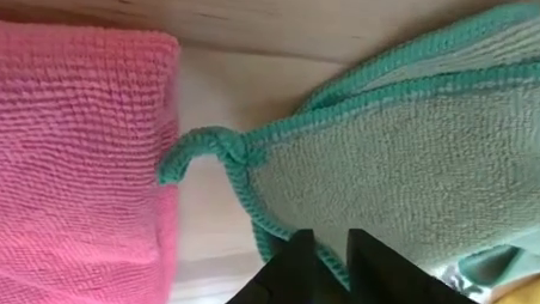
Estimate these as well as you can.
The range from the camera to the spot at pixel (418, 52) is 11 centimetres.
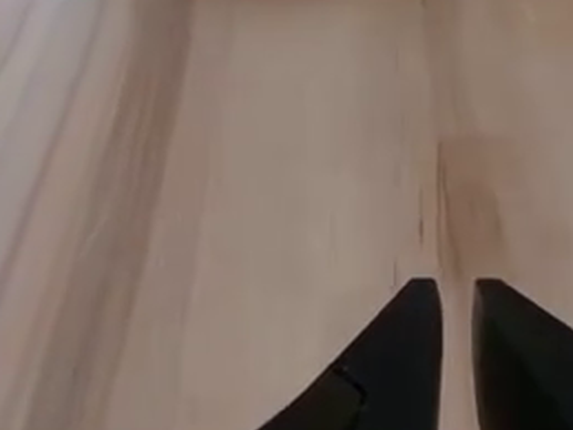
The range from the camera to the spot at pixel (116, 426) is 23 centimetres.
